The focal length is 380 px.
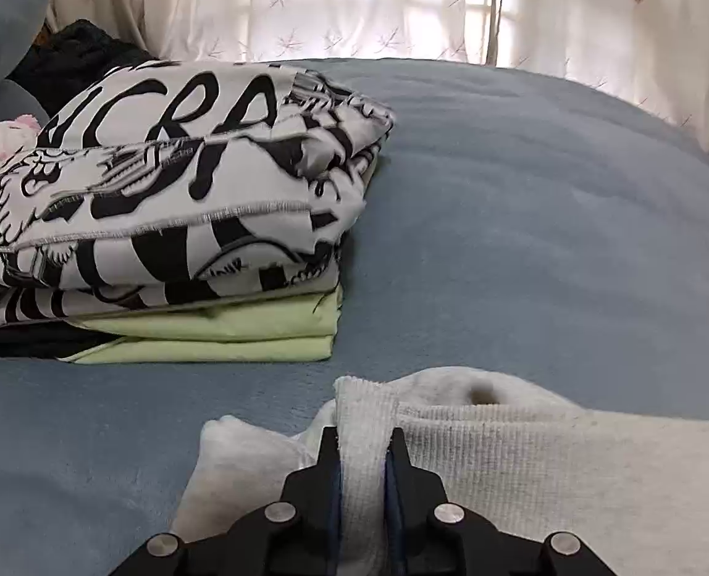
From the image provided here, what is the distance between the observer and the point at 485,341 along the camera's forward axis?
0.533 feet

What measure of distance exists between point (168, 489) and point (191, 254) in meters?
0.099

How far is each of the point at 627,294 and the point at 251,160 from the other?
0.229 m

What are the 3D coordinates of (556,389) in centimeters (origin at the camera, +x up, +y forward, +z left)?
(-4.1, 14.1, -8.6)

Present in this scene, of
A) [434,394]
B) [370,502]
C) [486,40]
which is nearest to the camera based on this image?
[370,502]

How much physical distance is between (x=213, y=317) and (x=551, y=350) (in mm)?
160

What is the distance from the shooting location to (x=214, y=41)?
94.2 centimetres

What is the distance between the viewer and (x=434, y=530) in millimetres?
68

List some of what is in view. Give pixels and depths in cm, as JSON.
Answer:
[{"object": "bed", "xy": [572, 205], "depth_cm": 27.3}, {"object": "cream ribbed garment", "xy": [603, 483], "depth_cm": 10.5}]

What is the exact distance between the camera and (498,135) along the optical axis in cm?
37.9

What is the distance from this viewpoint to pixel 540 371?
0.149 m

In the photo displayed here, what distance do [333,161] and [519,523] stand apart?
19.4cm

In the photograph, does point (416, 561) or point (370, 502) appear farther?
point (370, 502)

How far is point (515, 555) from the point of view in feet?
0.197

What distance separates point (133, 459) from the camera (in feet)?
0.384

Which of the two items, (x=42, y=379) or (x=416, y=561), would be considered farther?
(x=42, y=379)

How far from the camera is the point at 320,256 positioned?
0.173m

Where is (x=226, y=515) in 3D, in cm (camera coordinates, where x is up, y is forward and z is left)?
(-6.3, 8.8, 3.7)
